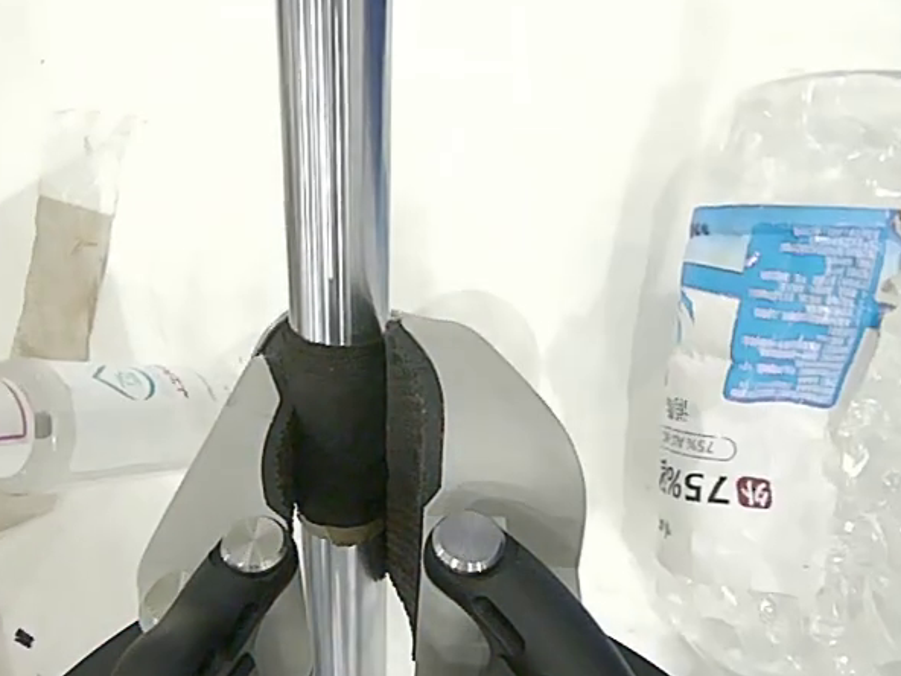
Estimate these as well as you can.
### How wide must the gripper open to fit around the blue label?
0.043m

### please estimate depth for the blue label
0.154m

